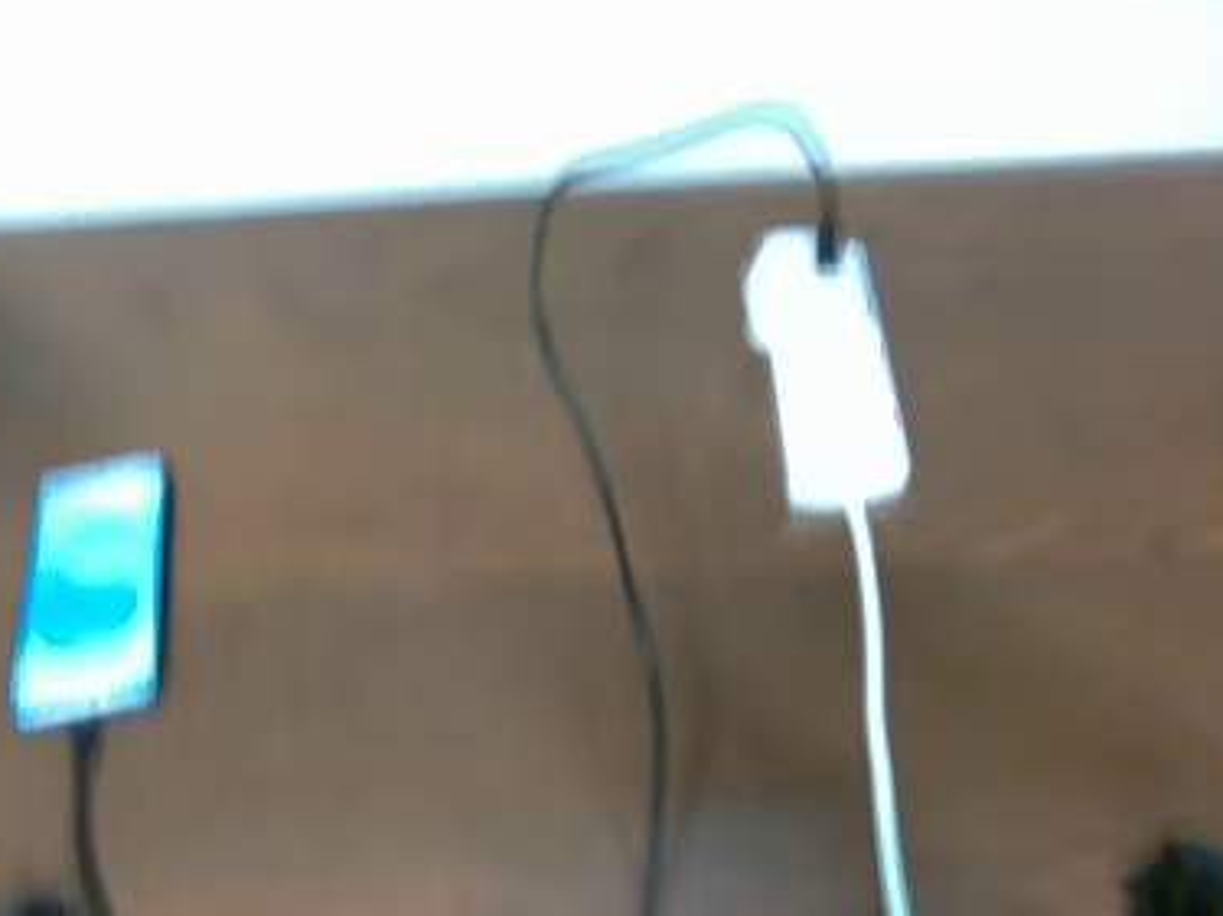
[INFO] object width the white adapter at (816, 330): 7 centimetres.
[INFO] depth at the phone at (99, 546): 58 centimetres.
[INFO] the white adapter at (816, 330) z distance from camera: 61 centimetres.
